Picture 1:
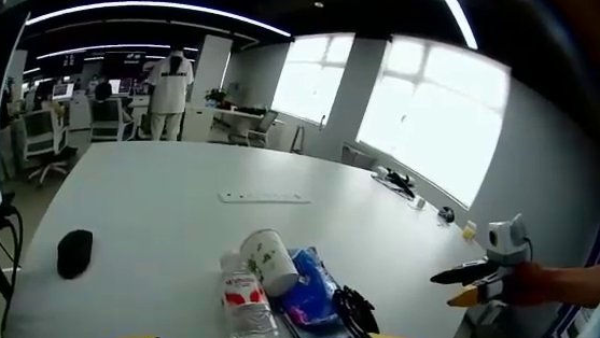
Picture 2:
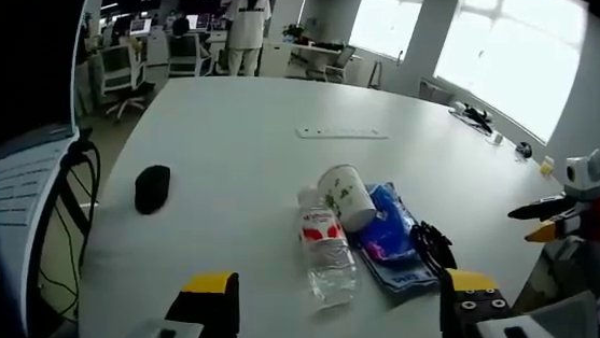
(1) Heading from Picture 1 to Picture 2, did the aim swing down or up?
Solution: Down.
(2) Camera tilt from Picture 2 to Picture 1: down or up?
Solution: Up.
